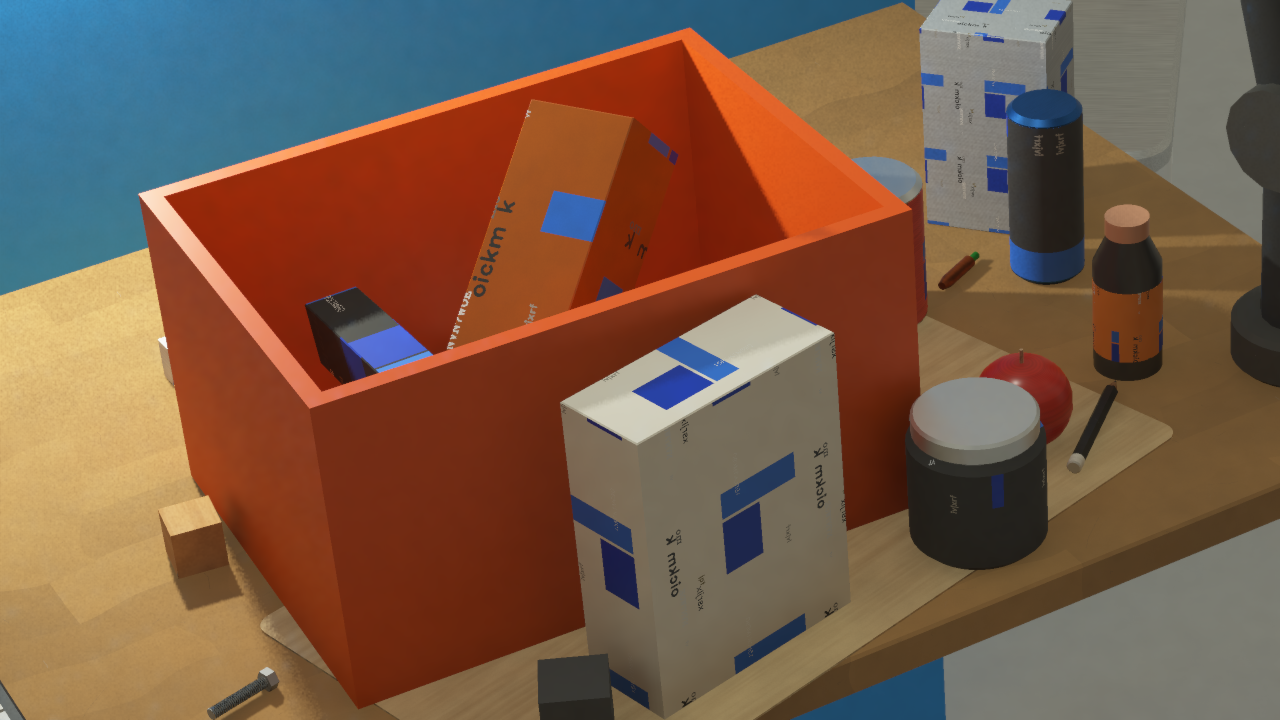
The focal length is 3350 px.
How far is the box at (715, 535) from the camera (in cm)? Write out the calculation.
True span ≈ 21.5 cm
Edges: (692, 329), (732, 676)
Span in the image = √((732 - 692)² + (676 - 329)²) = 349 px
Depth = focal length · true span / span in the image = 3350 · 21.5 / 349 = 206.4 cm
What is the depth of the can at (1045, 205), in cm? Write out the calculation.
True span ≈ 14.1 cm
Edges: (1044, 89), (1047, 284)
Span in the image = √((1047 - 1044)² + (284 - 89)²) = 195 px
Depth = focal length · true span / span in the image = 3350 · 14.1 / 195 = 242.2 cm
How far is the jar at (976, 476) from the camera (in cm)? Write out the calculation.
True span ≈ 12.1 cm
Edges: (974, 377), (978, 569)
Span in the image = √((978 - 974)² + (569 - 377)²) = 192 px
Depth = focal length · true span / span in the image = 3350 · 12.1 / 192 = 211.1 cm
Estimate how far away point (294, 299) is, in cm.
223.4
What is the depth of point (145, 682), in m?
2.087
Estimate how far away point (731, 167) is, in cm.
226.9
